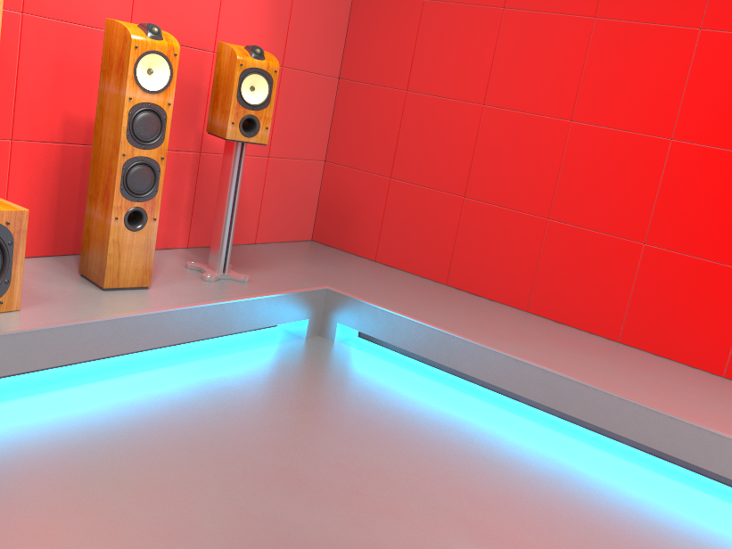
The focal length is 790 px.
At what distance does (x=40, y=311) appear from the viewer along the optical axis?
281cm

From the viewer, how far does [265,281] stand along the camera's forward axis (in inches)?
149

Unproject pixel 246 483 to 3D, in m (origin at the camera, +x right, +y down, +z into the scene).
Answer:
(-0.36, 0.63, 2.40)

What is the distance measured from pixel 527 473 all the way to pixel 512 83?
2124 millimetres

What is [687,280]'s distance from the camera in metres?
3.62

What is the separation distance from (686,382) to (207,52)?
271 centimetres

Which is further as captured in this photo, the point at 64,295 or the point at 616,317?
the point at 616,317

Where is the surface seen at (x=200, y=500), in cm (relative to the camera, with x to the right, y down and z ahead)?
(-47, 64, 226)

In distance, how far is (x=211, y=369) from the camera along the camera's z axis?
3.24 metres

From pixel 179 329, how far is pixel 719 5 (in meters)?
2.72

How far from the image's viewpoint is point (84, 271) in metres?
3.28

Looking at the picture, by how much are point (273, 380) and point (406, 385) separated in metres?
0.60

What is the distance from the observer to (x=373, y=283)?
411 centimetres

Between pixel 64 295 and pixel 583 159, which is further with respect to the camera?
pixel 583 159

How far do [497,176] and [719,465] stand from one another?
1887mm

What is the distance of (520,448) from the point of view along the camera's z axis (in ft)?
9.87

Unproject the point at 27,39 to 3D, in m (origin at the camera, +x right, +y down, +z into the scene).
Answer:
(-1.34, -0.93, 3.16)

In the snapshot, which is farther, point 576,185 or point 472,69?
point 472,69

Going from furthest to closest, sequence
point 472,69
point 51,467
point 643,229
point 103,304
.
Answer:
point 472,69
point 643,229
point 103,304
point 51,467

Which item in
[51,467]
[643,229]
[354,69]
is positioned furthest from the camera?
[354,69]

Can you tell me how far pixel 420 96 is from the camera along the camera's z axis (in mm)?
4399

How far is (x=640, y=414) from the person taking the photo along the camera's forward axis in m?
3.00

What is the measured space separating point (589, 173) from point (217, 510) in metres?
2.51
